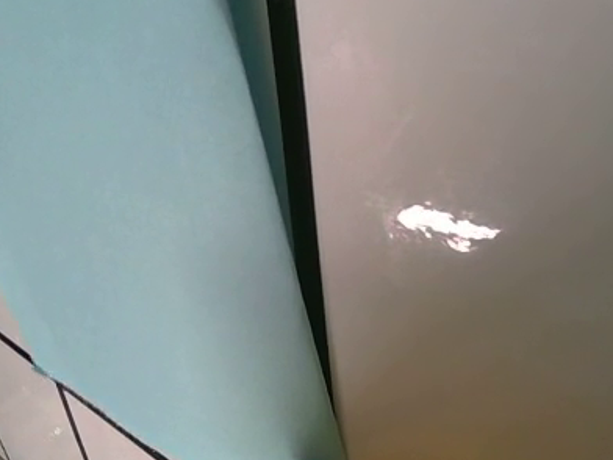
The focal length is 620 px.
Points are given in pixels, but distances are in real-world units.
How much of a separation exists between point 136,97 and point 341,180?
0.033 m

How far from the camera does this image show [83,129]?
0.095 metres

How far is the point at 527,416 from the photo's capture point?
0.060m

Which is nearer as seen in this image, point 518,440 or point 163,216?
point 518,440

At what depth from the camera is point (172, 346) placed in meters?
0.104

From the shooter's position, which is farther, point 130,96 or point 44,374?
point 44,374

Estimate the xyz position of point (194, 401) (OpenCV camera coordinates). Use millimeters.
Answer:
(-20, 30, 107)

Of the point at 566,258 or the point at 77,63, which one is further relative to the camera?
the point at 77,63

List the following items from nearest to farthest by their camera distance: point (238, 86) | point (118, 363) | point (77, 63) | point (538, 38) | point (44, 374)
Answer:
point (538, 38) < point (238, 86) < point (77, 63) < point (118, 363) < point (44, 374)

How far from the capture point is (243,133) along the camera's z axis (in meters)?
0.071

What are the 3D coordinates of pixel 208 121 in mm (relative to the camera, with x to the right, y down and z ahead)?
(-12, -13, 74)

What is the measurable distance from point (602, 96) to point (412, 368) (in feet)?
0.118

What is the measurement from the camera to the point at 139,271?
0.101 metres

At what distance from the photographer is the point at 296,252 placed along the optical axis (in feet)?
0.245

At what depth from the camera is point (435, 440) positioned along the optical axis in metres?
0.071

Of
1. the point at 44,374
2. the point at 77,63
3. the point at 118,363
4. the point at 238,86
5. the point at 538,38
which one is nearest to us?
the point at 538,38

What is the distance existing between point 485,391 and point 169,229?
50 mm

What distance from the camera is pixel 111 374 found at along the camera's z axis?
0.429 feet

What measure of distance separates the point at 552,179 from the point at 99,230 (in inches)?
3.11

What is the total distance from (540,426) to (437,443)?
15 millimetres

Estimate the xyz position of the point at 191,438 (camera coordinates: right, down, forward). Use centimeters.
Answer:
(-2.2, 4.0, 11.6)

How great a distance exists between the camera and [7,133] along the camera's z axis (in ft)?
0.381
